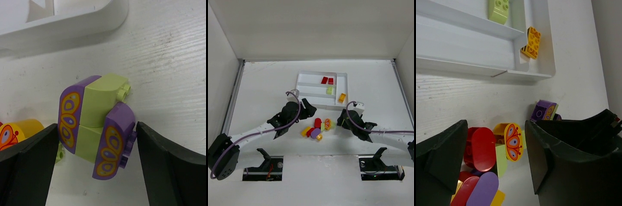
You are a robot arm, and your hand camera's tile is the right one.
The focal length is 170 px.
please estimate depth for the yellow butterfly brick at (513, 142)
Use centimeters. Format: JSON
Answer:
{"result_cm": 27.3}
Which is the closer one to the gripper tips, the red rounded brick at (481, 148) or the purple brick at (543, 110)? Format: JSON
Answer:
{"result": "red rounded brick"}
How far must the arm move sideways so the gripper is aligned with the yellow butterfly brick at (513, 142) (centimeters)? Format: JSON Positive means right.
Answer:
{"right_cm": 1.9}
